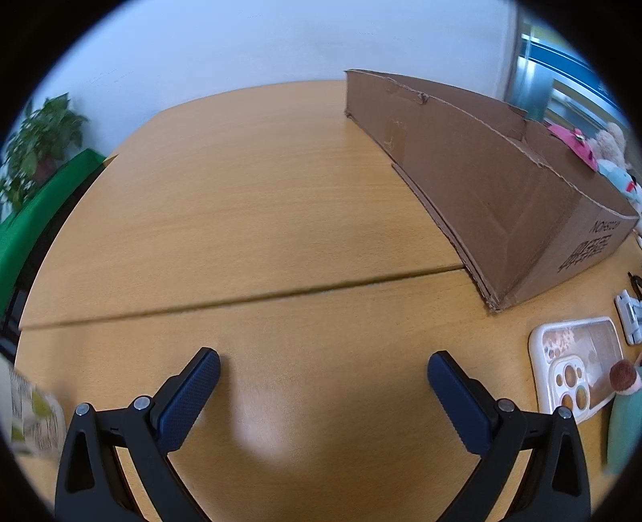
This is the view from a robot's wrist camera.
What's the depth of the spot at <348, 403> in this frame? 99 mm
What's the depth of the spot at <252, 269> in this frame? 131 mm
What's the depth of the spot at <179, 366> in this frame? 102 mm
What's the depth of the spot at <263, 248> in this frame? 140 mm
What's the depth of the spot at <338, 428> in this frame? 93 mm
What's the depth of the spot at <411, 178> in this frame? 187 mm
